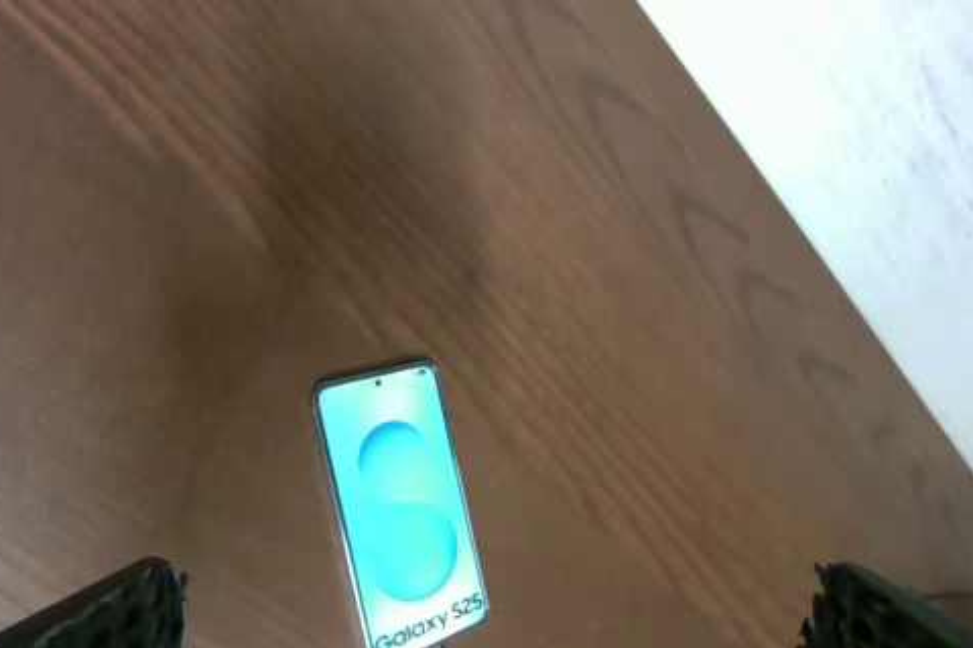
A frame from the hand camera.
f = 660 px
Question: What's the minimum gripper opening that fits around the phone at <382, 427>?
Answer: 69 millimetres

